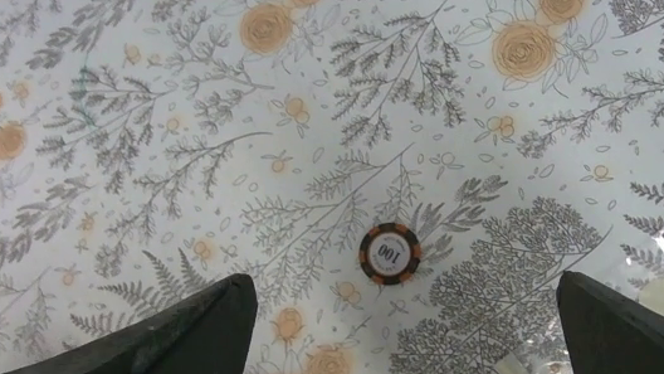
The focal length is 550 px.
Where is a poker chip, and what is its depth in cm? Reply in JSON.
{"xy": [390, 251], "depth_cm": 34.5}
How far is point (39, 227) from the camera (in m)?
0.400
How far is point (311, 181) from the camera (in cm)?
36.4
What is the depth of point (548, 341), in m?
0.322
